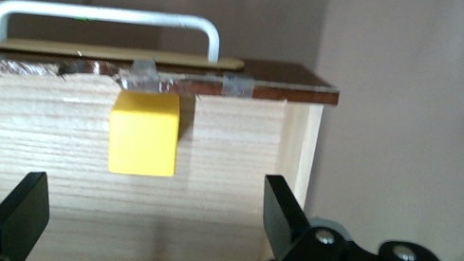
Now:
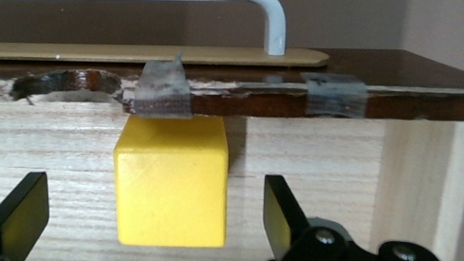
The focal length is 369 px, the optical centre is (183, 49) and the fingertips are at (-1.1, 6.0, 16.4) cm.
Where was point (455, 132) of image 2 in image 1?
[309, 112]
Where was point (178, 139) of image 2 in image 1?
[150, 108]
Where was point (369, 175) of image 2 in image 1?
[273, 143]
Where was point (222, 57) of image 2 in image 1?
[180, 60]
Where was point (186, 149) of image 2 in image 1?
[154, 114]
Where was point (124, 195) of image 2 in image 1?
[114, 141]
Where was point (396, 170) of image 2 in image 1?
[286, 139]
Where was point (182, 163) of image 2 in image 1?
[151, 122]
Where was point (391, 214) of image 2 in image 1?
[282, 167]
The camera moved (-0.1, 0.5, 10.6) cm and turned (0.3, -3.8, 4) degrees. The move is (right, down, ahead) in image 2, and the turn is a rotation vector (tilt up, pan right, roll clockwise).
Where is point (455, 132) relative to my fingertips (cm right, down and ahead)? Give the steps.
Match in image 1: (309, 112)
Lens distortion: small
Without the rotation = (309, 112) rotated by (-0.3, 3.8, -4) degrees = (341, 106)
Shift in x = 341 − 455 = -114 px
Pixels from centre = 341 − 183 = 158 px
Depth = (focal length × move right − pixels from centre × move ahead) / shift = (369 × (-0.1) − 158 × 10.6) / (-114) = (-36.9 − 1674.8) / (-114) = -1711.7 / (-114) = 15.0 cm
Right of the camera = (x − centre x) × depth / focal length = (455 − 183) × 15.0 / 369 = 11.1 cm
Down from the camera = (y − centre y) × depth / focal length = (132 − 49) × 15.0 / 369 = 3.4 cm
Offset = (right, down, depth) − fingertips = (11.1, 3.4, 15.0) − (-1.1, 6.0, 16.4) = (12.2, -2.6, -1.4) cm
Between the fingers? no
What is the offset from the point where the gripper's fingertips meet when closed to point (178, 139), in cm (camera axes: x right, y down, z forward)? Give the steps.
Match in image 1: (150, 108)
Lens distortion: small
Without the rotation = (150, 108) rotated by (-0.3, 3.8, -4) degrees = (179, 111)
Shift in y = 111 − 139 = -28 px
Pixels from centre = 111 − 49 = 62 px
Depth = (focal length × move down − pixels from centre × move ahead) / shift = (369 × 0.5 − 62 × 10.6) / (-28) = (184.5 − 657.2) / (-28) = -472.7 / (-28) = 16.9 cm
Right of the camera = (x − centre x) × depth / focal length = (178 − 183) × 16.9 / 369 = -0.2 cm
Down from the camera = (y − centre y) × depth / focal length = (139 − 49) × 16.9 / 369 = 4.1 cm
Offset = (right, down, depth) − fingertips = (-0.2, 4.1, 16.9) − (-1.1, 6.0, 16.4) = (0.9, -1.9, 0.5) cm
Between the fingers? maybe
